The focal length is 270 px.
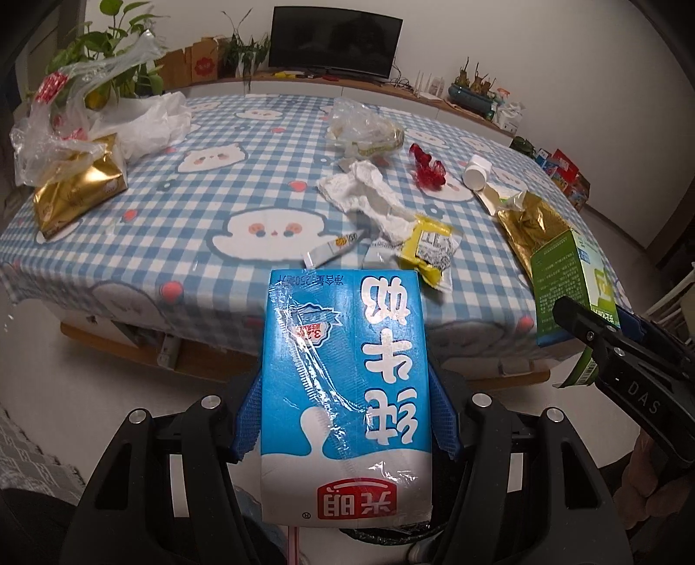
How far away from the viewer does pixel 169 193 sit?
0.26 meters

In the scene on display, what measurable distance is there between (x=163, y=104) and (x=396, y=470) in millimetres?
583

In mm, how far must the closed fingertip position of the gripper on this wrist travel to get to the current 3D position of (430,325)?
118

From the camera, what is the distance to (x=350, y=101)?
29.8cm

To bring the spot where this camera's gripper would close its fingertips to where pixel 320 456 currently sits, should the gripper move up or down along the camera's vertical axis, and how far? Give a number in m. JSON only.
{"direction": "down", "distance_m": 0.024}

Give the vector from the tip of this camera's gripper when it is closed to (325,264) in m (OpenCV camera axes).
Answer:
(-0.017, -0.053, 0.103)

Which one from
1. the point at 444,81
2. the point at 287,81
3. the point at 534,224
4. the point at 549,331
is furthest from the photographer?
the point at 444,81

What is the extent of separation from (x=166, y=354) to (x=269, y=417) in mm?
440

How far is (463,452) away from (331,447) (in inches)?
1.76

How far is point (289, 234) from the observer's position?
0.25 metres

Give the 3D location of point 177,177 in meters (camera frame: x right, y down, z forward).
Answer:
(-0.223, -0.144, 0.283)

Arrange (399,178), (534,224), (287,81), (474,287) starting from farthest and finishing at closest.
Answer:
(287,81) → (399,178) → (534,224) → (474,287)

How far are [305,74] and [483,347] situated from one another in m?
1.62

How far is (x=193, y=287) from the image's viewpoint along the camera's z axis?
0.20m

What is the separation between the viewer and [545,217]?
26.1 cm

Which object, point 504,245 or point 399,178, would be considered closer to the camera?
point 504,245

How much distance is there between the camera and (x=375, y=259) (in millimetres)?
229

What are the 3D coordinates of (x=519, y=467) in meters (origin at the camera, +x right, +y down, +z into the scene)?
(0.511, 0.532, 0.517)

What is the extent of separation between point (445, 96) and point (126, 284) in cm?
190.7

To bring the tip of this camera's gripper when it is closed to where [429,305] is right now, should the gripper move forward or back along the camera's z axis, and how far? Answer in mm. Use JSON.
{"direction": "forward", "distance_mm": 95}

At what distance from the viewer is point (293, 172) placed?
315mm

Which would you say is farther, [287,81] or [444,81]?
[444,81]

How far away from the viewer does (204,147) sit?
33.5cm

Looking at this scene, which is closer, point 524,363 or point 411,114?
point 524,363

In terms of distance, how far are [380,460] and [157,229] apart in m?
0.28

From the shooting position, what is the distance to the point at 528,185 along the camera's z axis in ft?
1.54

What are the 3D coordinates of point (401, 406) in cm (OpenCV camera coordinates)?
(2.0, 4.3, 8.7)
